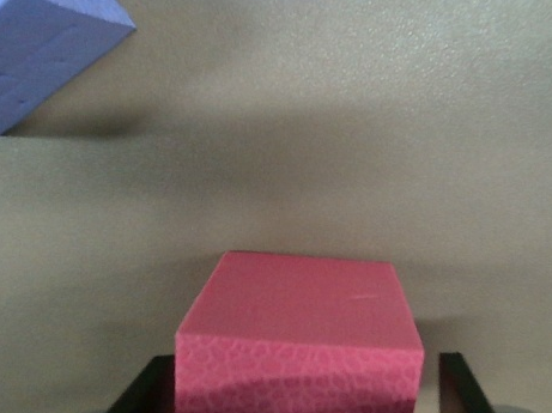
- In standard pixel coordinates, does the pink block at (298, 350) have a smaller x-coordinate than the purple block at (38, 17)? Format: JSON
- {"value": "no"}
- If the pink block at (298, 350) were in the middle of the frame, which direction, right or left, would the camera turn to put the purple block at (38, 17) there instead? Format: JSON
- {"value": "left"}
